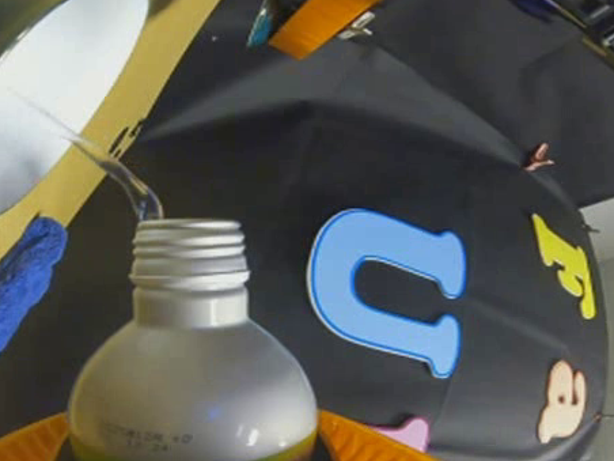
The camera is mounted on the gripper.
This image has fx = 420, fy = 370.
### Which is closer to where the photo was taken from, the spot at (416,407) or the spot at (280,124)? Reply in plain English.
The spot at (416,407).

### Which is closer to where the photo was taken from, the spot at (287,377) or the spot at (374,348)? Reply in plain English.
The spot at (287,377).

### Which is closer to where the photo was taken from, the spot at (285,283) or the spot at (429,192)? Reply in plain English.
The spot at (285,283).

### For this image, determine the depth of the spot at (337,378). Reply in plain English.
Depth: 51.0 cm.

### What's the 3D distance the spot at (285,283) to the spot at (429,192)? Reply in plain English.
My estimate is 35.0 cm.

